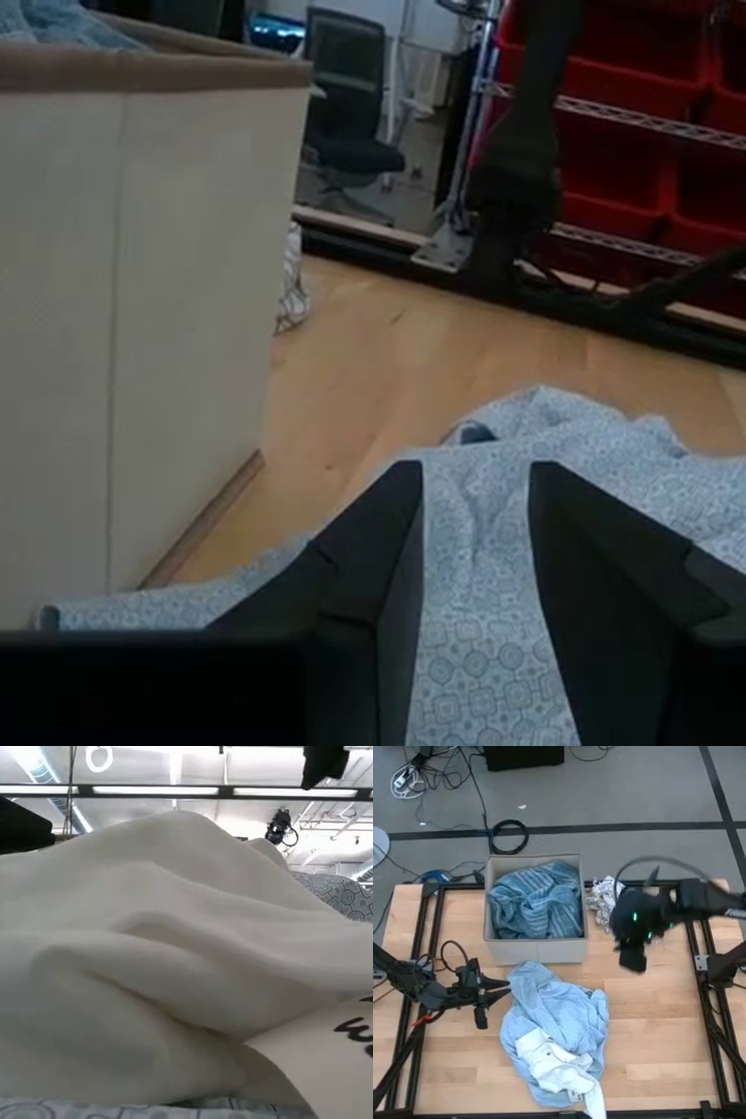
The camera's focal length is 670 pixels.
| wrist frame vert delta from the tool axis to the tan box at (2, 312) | 1.5 cm up. |
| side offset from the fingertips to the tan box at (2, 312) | 11.3 cm to the left. |
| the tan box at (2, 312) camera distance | 16.4 cm. |
